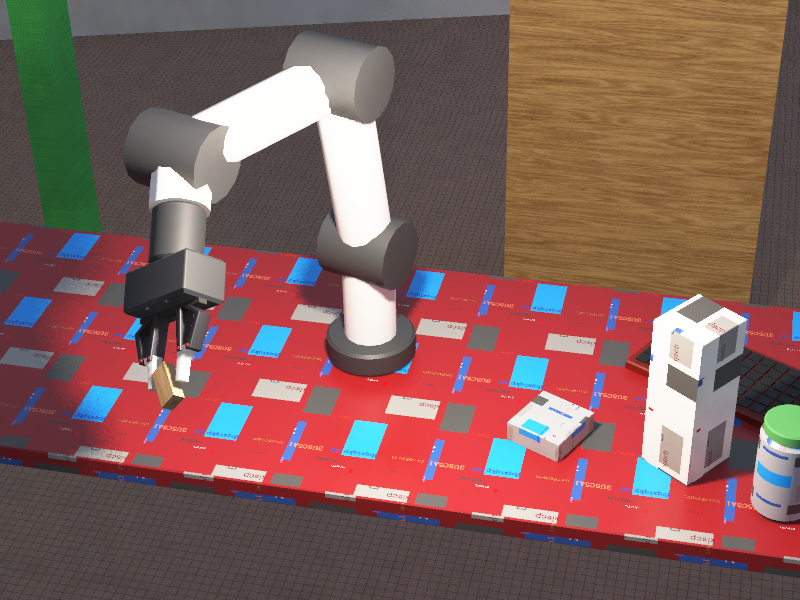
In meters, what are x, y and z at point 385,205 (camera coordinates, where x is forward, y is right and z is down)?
(1.917, -0.018, -0.119)

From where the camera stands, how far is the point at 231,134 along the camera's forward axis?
5.683 ft

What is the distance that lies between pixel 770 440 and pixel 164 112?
0.787 m

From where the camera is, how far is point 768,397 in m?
1.949

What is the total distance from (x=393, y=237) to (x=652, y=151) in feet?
5.075

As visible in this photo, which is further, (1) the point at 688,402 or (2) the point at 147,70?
(2) the point at 147,70

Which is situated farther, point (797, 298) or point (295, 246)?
point (295, 246)

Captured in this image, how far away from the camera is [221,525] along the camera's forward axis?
10.362ft

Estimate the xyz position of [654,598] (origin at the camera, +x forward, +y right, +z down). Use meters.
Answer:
(2.960, 0.496, 0.582)

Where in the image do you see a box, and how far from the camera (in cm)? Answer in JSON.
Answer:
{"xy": [693, 388], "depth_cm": 175.2}

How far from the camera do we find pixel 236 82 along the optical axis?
490.2 cm

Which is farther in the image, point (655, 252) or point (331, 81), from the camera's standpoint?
point (655, 252)

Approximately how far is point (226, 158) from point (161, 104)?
312.0 centimetres

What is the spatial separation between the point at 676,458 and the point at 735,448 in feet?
0.351

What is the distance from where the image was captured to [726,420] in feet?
5.992

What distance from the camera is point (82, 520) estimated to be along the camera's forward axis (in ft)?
10.431

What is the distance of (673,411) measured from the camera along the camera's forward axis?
179.5 cm

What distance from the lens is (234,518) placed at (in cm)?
317.5
